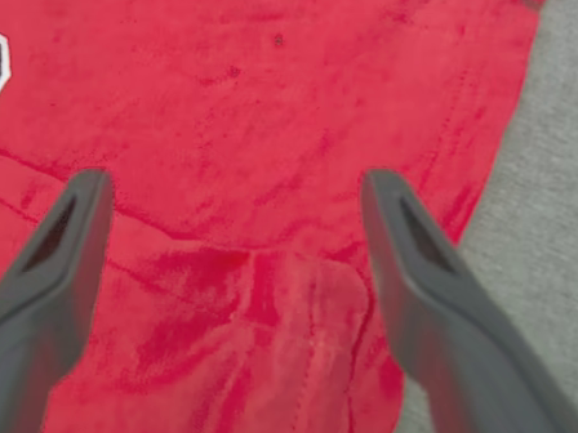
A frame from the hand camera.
**Question:** Say the depth of the surface at <174, 401>. [meters] Just the number.
**Answer:** 0.156

**Question:** Say the depth of the surface at <145, 236>. [meters] Just the number.
**Answer:** 0.171

**Question:** Say the depth of the surface at <434, 380>. [meters] Just the number.
**Answer:** 0.083

